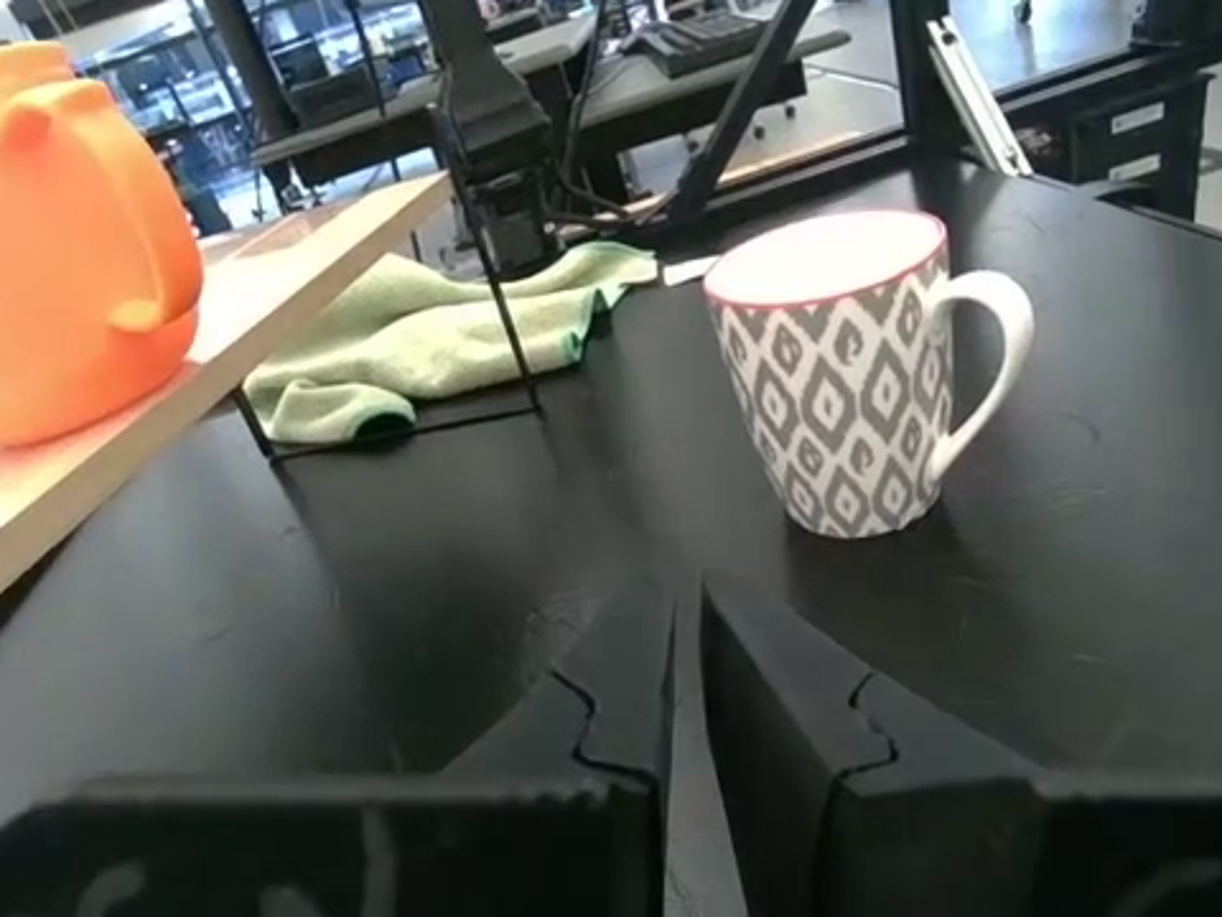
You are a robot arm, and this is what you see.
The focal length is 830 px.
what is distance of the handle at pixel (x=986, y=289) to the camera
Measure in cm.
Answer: 25.9
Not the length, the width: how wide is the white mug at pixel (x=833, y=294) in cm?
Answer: 10.1
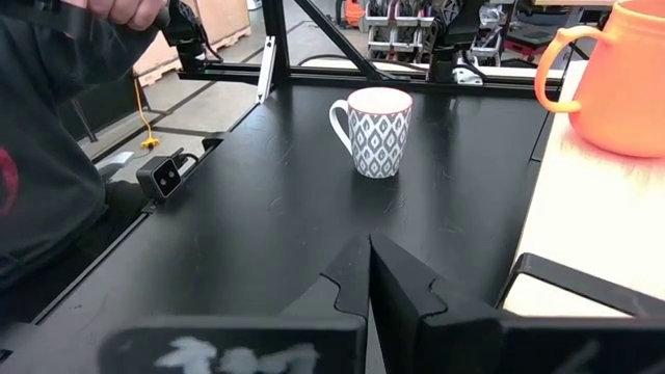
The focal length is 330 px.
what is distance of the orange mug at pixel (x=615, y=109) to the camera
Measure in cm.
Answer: 22.3
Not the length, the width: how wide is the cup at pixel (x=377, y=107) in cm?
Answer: 10.1
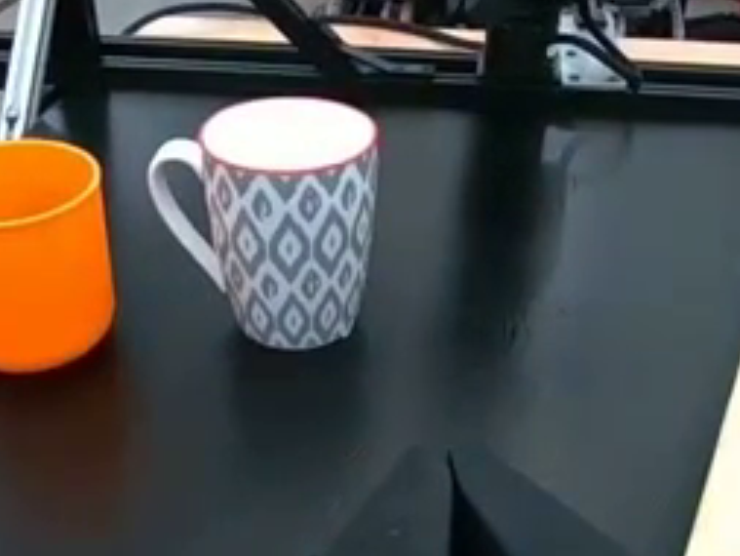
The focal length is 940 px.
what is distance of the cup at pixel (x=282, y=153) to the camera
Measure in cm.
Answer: 41.8
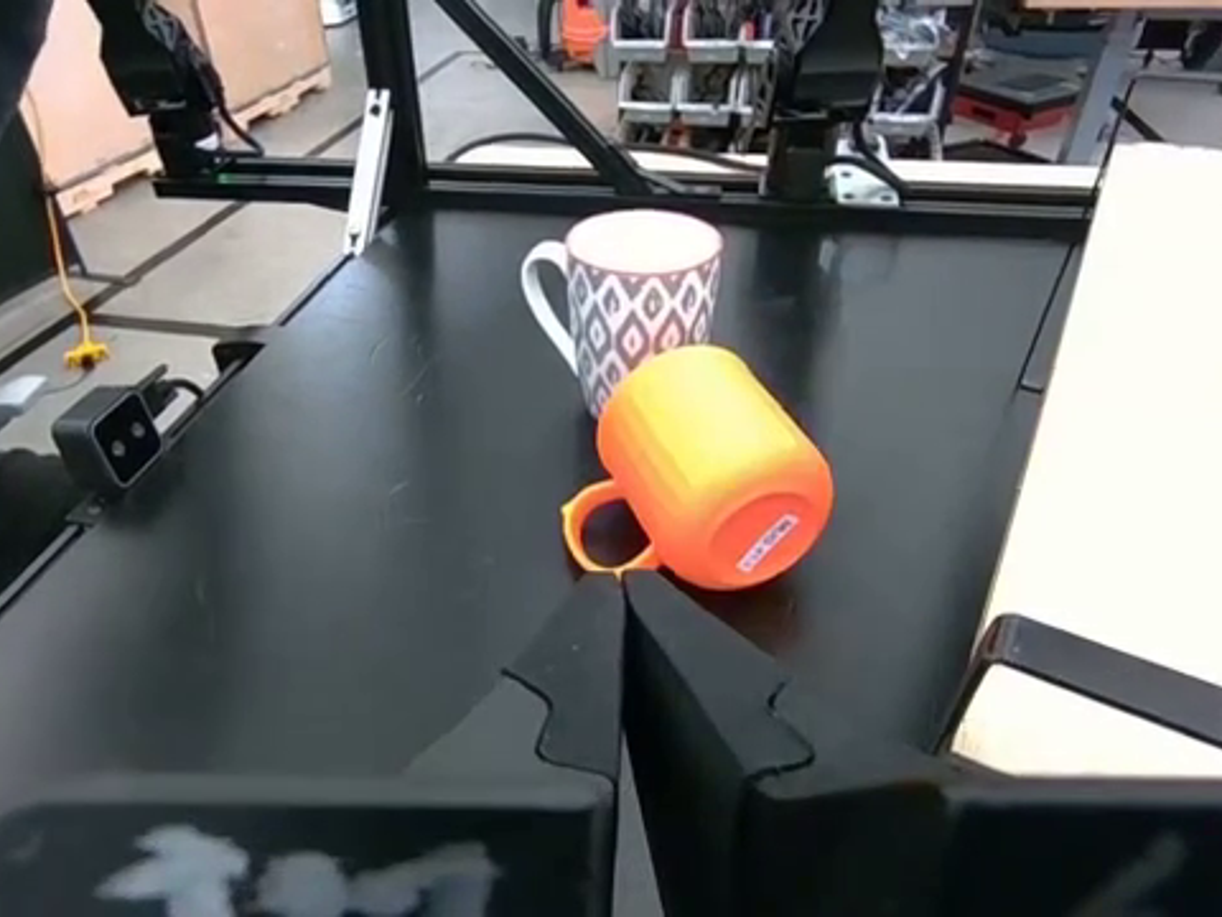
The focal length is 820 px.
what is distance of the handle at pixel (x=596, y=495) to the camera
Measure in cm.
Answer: 40.8
